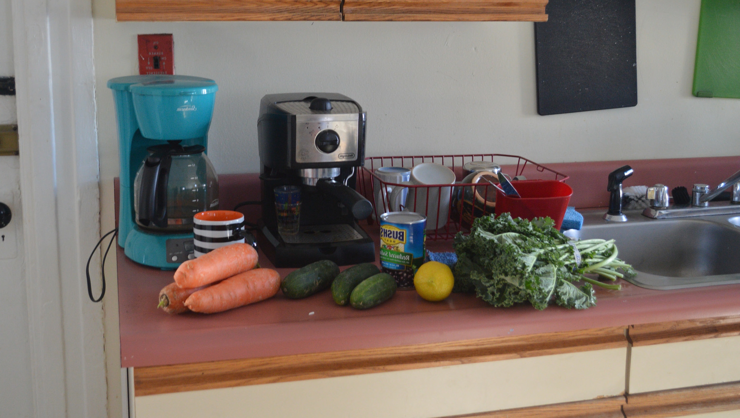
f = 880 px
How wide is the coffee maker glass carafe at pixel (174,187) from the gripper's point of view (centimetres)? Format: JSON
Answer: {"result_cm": 13.8}
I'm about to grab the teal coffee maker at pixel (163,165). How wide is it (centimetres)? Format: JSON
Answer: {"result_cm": 14.5}
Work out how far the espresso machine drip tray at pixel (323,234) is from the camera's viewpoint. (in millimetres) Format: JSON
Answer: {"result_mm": 1476}
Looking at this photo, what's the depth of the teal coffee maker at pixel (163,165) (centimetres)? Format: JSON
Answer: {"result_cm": 136.1}
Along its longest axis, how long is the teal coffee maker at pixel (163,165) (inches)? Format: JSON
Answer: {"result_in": 12.1}
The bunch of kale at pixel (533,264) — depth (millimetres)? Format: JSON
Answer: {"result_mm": 1244}
